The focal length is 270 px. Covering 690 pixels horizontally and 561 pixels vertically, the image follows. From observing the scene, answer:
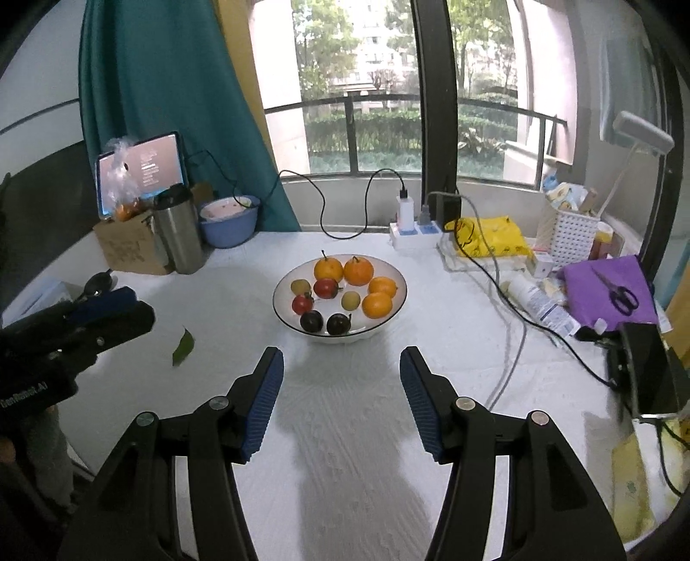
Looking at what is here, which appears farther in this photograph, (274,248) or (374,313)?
(274,248)

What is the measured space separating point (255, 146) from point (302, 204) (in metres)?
1.651

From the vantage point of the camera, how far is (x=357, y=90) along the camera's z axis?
155.6 centimetres

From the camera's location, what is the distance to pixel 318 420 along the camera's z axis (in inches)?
9.00

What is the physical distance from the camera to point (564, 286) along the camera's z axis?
11.70 inches

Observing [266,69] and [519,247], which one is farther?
[266,69]

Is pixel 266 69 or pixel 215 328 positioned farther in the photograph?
pixel 266 69

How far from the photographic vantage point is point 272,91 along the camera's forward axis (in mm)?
1665

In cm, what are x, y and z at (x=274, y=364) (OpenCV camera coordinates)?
(-2.8, 3.5, 10.7)

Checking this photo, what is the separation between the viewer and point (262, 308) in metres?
0.373

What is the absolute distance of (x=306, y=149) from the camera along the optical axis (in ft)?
6.360

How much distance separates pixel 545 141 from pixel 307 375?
7.674 feet

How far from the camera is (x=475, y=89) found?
4.599 feet

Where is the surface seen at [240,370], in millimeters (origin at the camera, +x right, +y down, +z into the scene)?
(-117, 104, 282)

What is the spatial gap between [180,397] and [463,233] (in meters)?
0.469

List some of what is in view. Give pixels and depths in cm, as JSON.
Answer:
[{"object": "fruit bowl", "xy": [360, 321], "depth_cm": 32.8}, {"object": "steel tumbler", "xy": [179, 233], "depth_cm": 41.8}, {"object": "white worktop", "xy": [345, 432], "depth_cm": 21.5}, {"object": "loose green leaf", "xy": [183, 345], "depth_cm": 31.2}, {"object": "blue basin", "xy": [229, 222], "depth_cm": 48.6}, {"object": "cardboard box", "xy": [125, 250], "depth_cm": 45.4}]

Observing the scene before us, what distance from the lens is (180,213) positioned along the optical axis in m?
0.399

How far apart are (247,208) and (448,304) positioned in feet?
1.400
